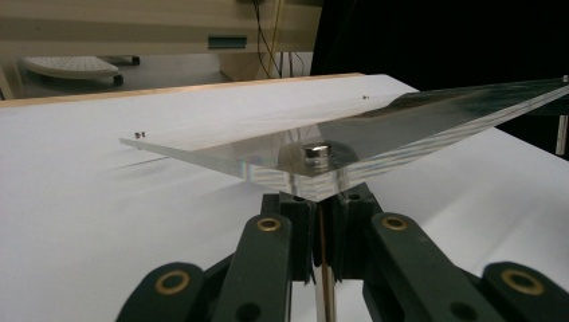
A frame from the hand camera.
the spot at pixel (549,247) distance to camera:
27.5 cm
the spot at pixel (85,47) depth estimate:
113.4 cm
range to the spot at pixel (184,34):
131.5 cm
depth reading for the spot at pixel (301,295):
18.9 cm
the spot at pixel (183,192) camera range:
24.8 cm
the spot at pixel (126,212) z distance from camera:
22.0 cm
